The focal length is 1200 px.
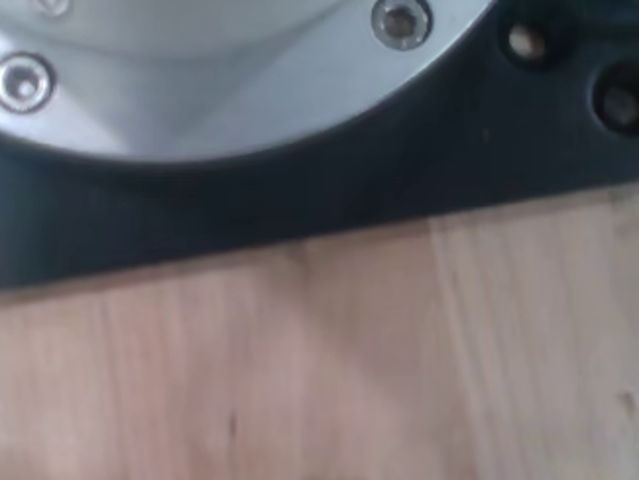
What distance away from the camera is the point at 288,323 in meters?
0.184

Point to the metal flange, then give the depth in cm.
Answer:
(185, 24), 12.2 cm

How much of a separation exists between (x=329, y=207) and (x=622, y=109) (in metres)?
0.056

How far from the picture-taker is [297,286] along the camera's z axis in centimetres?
18.4

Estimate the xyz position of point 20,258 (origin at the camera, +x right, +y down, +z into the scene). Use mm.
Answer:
(-44, 3, 176)

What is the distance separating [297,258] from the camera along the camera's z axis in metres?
0.185

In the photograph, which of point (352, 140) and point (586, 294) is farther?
point (586, 294)

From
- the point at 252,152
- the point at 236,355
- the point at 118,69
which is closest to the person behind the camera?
the point at 118,69

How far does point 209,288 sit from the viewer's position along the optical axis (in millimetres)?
183

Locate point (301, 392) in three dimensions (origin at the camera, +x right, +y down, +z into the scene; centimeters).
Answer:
(-0.3, 2.3, 18.3)

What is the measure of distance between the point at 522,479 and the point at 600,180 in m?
0.047

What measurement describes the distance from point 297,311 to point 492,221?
3.4 centimetres

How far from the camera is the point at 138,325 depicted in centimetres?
18.1

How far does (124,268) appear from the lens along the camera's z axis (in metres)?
0.178

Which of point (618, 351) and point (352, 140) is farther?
point (618, 351)

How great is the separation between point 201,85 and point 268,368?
0.053m

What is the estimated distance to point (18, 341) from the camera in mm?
179

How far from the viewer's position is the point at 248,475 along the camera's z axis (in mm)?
180
